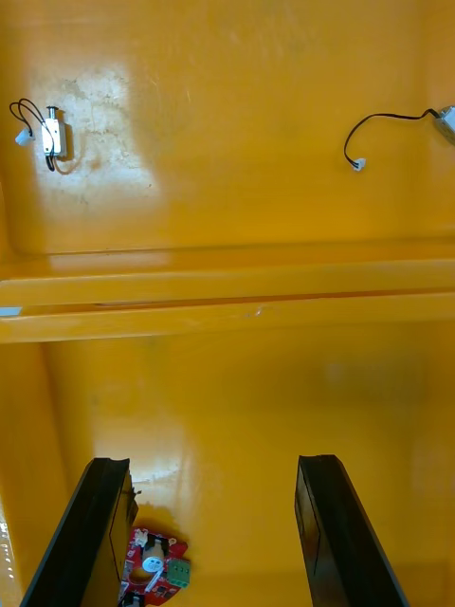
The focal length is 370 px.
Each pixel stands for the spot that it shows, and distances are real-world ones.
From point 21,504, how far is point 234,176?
0.24m

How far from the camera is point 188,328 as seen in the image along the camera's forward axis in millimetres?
190

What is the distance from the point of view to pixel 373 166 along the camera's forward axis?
23.4 cm

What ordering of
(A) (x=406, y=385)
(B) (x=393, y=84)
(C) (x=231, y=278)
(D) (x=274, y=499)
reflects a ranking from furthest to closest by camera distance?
(D) (x=274, y=499) → (A) (x=406, y=385) → (B) (x=393, y=84) → (C) (x=231, y=278)

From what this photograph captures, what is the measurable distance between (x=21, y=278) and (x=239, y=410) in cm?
16.9

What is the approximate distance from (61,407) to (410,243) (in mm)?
266

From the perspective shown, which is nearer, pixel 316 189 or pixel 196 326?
pixel 196 326

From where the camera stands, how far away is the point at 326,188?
0.24 m

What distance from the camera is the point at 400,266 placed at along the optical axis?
0.18m

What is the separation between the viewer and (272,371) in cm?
26.4

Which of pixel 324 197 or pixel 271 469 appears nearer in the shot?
pixel 324 197

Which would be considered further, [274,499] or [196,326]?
[274,499]

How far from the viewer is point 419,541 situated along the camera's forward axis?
0.975ft

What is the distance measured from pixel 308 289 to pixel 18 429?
0.637 feet

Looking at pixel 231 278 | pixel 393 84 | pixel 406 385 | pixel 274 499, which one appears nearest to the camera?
pixel 231 278

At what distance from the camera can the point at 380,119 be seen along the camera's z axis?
22.8 cm

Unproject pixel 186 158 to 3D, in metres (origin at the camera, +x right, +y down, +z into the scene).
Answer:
(-0.020, -0.085, 0.233)

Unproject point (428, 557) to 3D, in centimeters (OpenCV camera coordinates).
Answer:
(17.2, 21.4, 30.1)

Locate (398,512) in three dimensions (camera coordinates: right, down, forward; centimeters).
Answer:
(14.2, 17.2, 29.1)

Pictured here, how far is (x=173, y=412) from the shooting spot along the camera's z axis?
0.885 ft

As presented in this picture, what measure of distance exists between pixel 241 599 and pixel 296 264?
0.30 meters

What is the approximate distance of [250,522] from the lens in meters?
0.29

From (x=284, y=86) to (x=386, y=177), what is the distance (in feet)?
0.28
